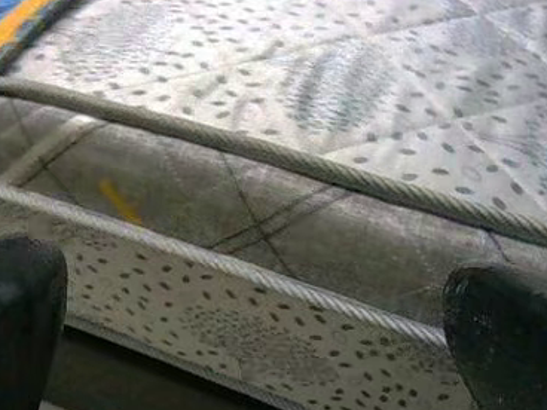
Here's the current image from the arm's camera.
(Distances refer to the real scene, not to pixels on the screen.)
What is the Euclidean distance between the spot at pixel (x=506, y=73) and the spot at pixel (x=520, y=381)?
0.360m
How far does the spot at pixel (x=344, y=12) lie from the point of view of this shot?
0.451m
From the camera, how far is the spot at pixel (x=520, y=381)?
0.081m
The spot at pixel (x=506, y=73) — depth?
0.405m
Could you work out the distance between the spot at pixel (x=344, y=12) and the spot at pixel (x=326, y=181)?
0.175m
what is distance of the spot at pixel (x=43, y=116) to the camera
0.360m
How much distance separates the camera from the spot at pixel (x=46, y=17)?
0.415m
